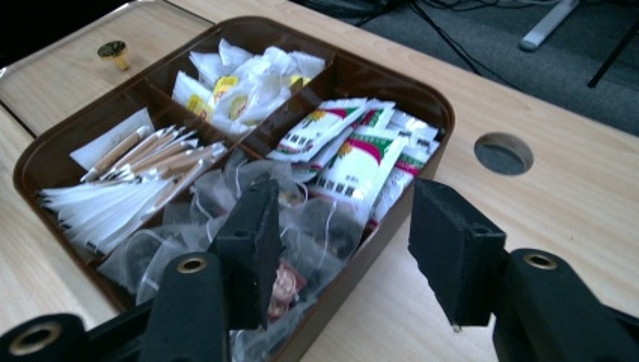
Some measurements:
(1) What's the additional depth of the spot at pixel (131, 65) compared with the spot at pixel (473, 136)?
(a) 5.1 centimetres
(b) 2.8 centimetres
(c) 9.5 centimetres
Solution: c
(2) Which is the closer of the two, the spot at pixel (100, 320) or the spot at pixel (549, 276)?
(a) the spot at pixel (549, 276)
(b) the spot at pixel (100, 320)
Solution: a
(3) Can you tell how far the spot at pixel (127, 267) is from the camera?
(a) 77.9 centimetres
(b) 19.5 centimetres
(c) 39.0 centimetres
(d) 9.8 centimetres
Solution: b
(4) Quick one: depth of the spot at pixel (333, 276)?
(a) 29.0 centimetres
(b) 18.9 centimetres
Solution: b
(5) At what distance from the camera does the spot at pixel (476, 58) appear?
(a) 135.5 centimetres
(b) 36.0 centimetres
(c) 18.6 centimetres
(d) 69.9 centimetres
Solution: a
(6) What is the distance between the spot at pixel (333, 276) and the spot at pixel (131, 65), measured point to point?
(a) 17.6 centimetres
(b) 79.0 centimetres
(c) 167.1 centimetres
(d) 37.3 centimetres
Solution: d
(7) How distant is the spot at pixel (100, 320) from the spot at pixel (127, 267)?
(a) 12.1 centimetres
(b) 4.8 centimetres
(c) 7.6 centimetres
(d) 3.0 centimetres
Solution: c
